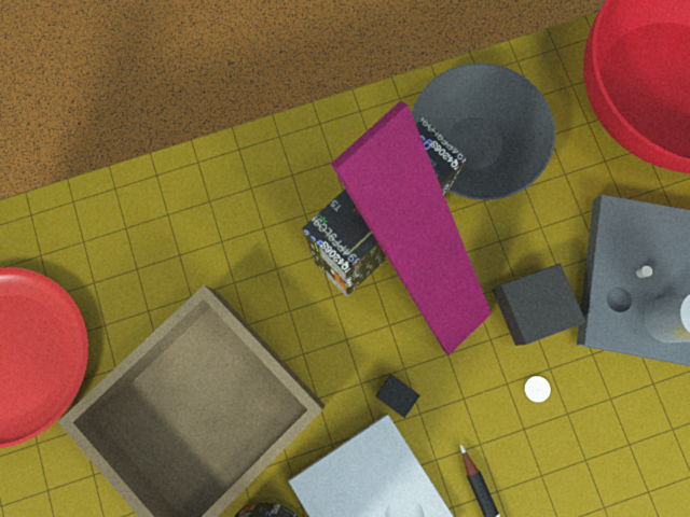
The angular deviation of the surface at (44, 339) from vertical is 90°.
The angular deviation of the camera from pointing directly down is 10°.
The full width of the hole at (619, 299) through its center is 19 mm.
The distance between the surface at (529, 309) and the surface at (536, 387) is 63 mm.
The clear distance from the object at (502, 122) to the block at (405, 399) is 144 mm.
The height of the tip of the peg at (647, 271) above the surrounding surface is 8 mm.
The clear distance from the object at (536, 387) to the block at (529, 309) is 26 mm.
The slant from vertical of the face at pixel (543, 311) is 90°.
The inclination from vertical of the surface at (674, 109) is 90°.
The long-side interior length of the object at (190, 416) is 121 mm.
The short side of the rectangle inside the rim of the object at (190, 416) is 108 mm.
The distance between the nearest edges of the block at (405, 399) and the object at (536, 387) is 81 mm.
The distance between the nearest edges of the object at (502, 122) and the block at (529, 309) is 60 mm.
